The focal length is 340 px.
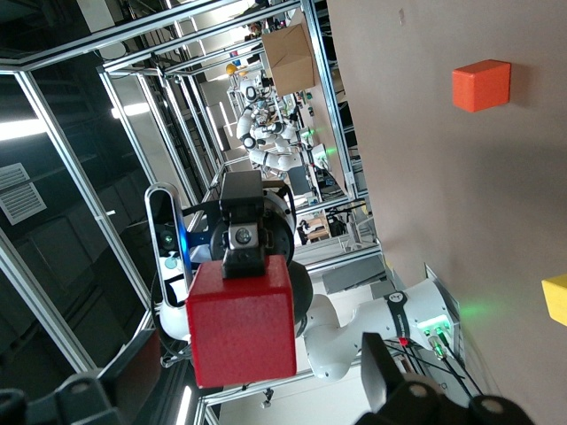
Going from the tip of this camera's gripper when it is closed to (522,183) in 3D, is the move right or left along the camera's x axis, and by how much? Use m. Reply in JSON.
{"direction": "right", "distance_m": 0.335}

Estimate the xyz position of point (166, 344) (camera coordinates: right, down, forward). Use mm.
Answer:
(-182, 201, 523)

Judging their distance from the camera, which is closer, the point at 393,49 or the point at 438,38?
the point at 438,38

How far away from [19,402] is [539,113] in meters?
0.508

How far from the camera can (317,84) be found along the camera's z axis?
2.237 meters

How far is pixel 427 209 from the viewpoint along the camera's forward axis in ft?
2.812

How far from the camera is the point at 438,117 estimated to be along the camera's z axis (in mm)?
659

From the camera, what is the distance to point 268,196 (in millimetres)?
350

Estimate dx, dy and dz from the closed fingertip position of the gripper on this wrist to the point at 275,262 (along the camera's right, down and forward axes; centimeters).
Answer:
(0.4, -2.9, 5.7)

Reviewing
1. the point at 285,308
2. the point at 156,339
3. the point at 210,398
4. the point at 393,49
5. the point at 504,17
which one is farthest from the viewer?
the point at 210,398

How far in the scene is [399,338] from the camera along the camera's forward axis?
946mm

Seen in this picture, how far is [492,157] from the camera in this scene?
0.516 metres

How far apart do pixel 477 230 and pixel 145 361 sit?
643 millimetres

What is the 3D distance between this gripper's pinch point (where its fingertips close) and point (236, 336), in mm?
29

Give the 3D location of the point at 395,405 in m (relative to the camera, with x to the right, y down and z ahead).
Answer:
(0.032, 0.055, 0.098)

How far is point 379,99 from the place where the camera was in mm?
994

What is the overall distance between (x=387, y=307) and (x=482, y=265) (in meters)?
0.325

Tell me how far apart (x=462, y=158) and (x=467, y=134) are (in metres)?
0.054

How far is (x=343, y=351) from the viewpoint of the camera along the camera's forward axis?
2.803 ft

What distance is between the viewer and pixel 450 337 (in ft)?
2.955

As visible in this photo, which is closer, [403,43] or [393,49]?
[403,43]

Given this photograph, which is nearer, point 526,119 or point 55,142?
point 526,119

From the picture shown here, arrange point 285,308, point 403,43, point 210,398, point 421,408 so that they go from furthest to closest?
point 210,398 → point 403,43 → point 285,308 → point 421,408

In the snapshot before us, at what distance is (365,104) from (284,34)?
4.170 feet

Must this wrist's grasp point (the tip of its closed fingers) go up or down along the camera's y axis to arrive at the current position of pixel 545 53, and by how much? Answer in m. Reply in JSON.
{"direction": "up", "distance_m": 0.232}

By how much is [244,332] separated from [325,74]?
201.8cm

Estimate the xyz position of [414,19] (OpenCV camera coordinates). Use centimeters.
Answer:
(24.2, -36.6, 64.1)
